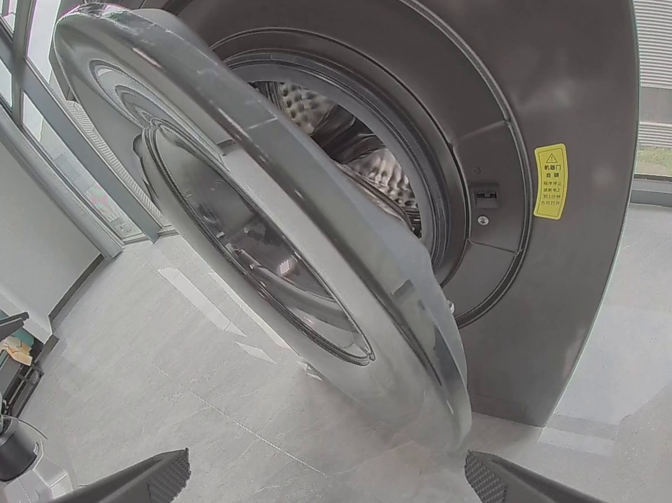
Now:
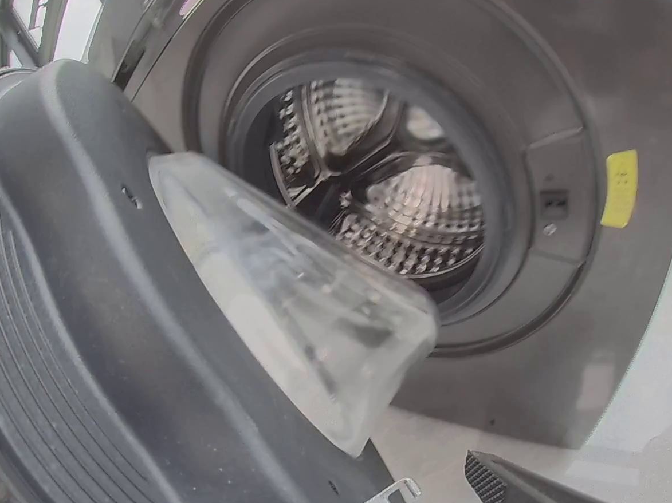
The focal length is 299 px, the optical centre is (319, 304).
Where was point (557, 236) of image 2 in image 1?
[492, 226]
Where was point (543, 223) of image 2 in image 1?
[477, 214]
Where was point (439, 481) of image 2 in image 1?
[407, 453]
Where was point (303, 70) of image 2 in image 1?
[237, 72]
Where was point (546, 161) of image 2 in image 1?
[473, 154]
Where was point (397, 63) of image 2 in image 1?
[319, 63]
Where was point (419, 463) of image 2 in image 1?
[388, 435]
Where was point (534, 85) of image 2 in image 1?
[454, 78]
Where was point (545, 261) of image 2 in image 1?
[484, 250]
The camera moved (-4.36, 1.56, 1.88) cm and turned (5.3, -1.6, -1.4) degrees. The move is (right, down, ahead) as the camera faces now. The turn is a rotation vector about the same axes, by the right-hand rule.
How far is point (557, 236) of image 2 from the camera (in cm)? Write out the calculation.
Match in image 1: (492, 226)
Lens distortion: too large to triangulate
Depth by eye: about 19.1 cm
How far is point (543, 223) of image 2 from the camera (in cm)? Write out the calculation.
Match in image 1: (477, 214)
Lens distortion: too large to triangulate
Depth by eye: about 19.3 cm
